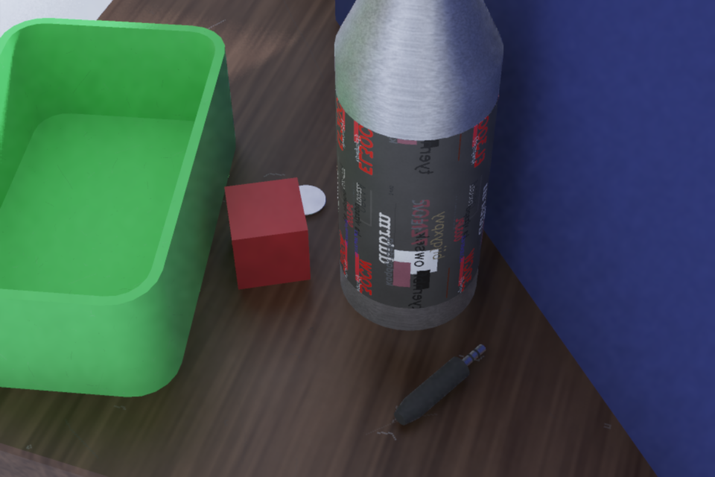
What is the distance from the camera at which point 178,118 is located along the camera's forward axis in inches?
21.66

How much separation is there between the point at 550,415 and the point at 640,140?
0.427 ft

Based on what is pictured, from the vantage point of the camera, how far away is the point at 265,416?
43.7 cm

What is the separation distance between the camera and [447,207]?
1.355ft

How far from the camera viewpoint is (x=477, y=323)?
46.8 cm

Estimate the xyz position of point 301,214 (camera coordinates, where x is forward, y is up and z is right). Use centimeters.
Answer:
(46.7, 1.0, -2.4)

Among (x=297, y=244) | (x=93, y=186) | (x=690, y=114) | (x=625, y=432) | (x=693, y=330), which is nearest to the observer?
(x=690, y=114)

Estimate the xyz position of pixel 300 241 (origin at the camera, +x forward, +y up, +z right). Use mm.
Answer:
(465, -1, -24)

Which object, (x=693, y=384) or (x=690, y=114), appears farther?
(x=693, y=384)

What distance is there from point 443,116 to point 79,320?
154 millimetres

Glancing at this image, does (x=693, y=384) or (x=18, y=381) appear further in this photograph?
(x=18, y=381)

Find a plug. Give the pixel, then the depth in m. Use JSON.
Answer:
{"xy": [436, 387], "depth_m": 0.434}

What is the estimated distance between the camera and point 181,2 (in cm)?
62.3

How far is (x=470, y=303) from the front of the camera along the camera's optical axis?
475 mm

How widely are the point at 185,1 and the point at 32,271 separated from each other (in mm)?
209

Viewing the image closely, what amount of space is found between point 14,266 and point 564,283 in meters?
0.239

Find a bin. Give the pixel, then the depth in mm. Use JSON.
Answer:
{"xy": [106, 199], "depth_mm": 514}

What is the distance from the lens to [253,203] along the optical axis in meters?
0.471

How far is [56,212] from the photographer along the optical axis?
0.508 m
